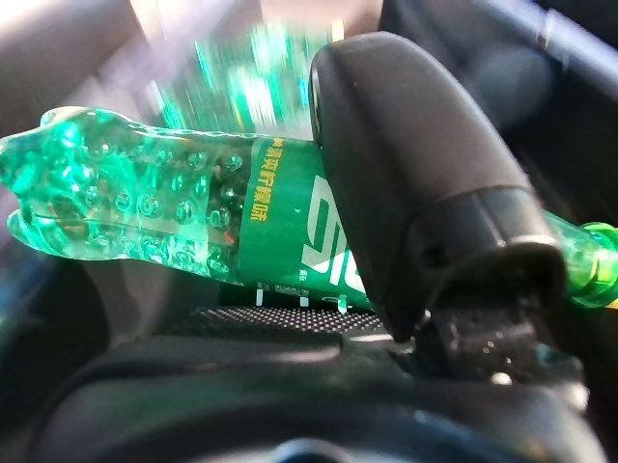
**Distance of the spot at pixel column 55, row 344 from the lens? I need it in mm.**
191 mm

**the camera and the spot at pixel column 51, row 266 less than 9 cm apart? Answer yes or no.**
no

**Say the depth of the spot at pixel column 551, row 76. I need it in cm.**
24.1 cm

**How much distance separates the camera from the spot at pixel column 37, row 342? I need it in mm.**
181 mm

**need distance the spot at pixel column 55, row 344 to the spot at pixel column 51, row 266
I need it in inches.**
2.0 in

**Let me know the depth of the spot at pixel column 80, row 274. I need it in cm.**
21.5 cm

